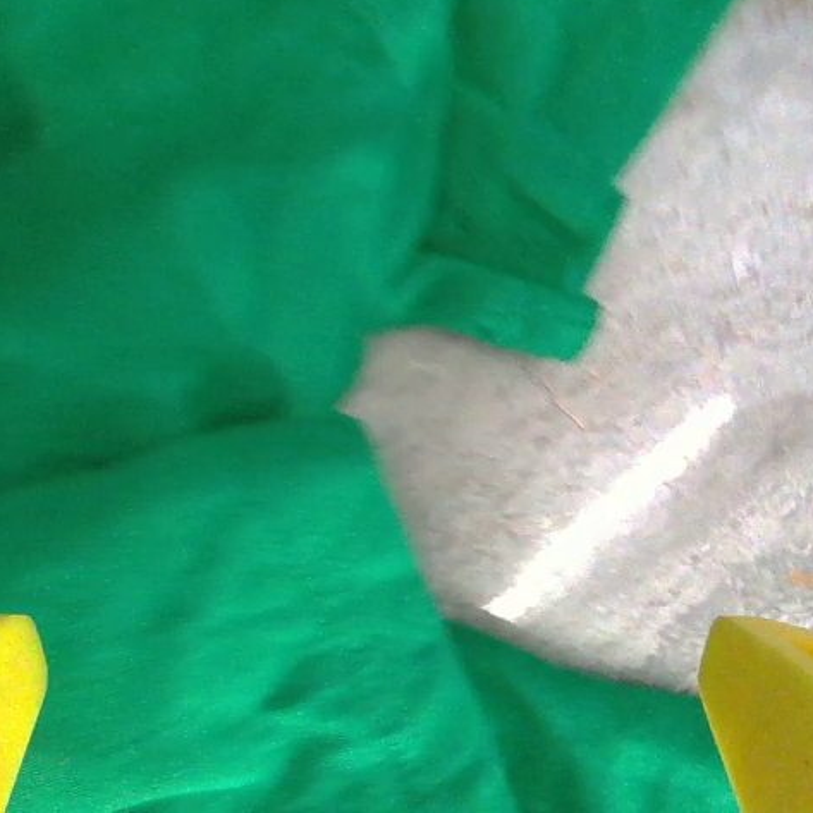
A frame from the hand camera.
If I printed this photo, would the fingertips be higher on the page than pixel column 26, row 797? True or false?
true
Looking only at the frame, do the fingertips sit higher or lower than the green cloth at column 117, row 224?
lower
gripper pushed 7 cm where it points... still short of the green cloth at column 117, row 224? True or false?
false
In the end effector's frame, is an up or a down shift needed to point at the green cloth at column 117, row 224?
up
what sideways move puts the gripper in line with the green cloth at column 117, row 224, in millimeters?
left 47 mm
